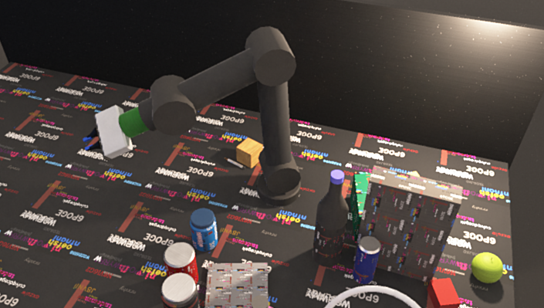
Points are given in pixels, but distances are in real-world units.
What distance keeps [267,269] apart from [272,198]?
0.759 feet

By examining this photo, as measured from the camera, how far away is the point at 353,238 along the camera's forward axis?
1383 millimetres

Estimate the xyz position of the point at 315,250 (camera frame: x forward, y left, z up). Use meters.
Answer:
(1.300, -0.112, -0.249)

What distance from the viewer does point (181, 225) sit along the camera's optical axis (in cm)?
141.0

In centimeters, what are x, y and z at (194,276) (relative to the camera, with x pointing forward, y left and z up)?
(124.2, 19.0, -30.2)

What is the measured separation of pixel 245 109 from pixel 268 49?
0.69 meters

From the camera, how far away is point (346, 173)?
1.57m

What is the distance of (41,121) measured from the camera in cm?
174.9

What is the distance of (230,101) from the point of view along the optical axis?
180.6 centimetres

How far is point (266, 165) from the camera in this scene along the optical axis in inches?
55.76

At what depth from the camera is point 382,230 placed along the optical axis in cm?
121.5

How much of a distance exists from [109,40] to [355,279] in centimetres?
119.0

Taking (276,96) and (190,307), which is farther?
(276,96)

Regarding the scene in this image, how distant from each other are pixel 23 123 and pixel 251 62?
1.00 meters

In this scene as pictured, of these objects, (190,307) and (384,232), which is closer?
(190,307)

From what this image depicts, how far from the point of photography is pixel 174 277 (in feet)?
3.73

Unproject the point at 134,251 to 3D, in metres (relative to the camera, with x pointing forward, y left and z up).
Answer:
(1.345, 0.366, -0.259)

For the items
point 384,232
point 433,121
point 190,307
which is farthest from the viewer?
point 433,121

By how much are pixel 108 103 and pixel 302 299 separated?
1046 mm

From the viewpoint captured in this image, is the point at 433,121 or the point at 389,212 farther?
the point at 433,121

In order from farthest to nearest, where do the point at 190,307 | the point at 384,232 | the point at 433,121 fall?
the point at 433,121
the point at 384,232
the point at 190,307

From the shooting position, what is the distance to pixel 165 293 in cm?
110.6

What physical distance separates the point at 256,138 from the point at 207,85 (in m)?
0.56
